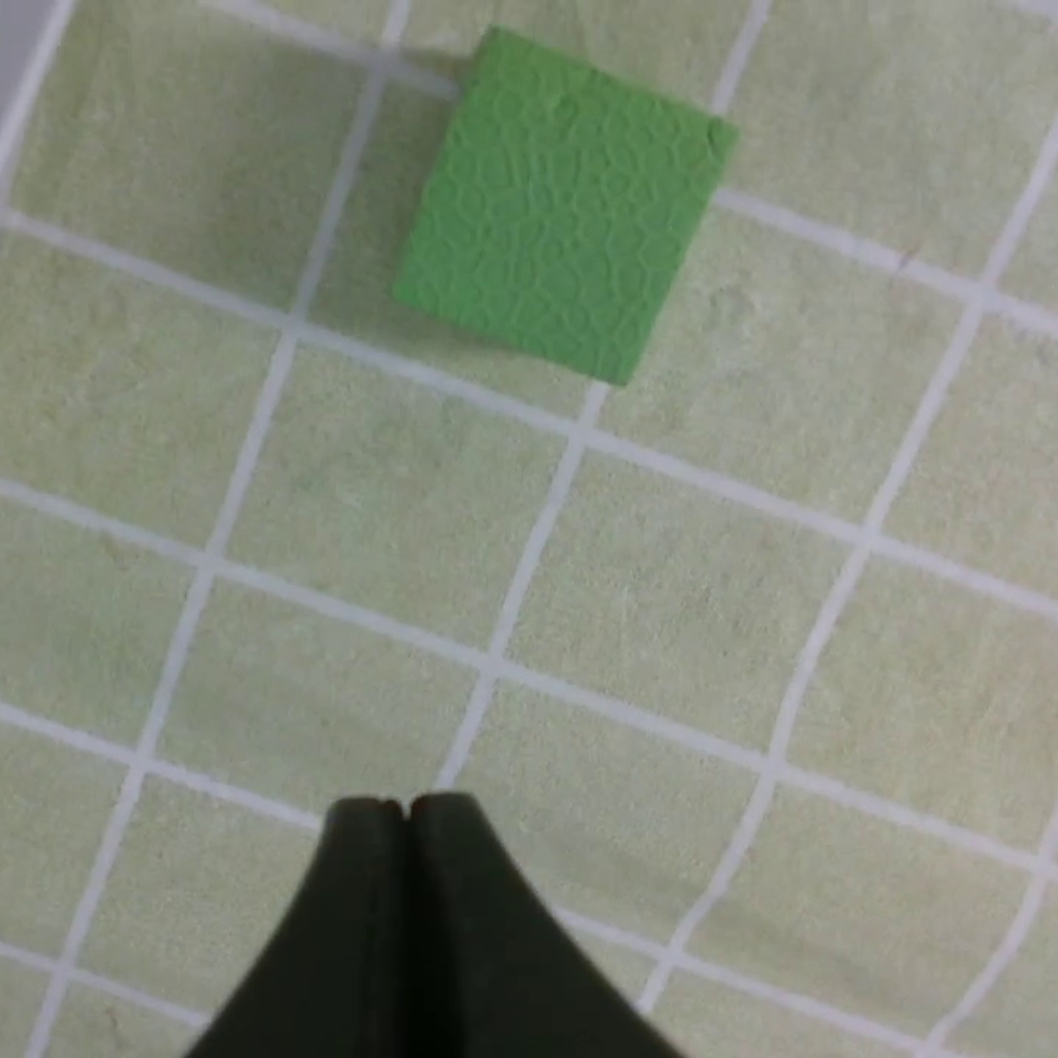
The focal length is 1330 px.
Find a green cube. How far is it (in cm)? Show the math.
Position in the image: (582, 159)
Opposite edges: (504, 343), (613, 78)
Span in pixels = √((613 - 504)² + (343 - 78)²) = 287 px
Real span ≈ 3.4 cm
Depth = focal length · real span / span in pixels = 1330 · 3.4 / 287 = 15.8 cm
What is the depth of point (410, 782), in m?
0.221
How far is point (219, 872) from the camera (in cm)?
22.5
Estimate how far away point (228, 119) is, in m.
0.199
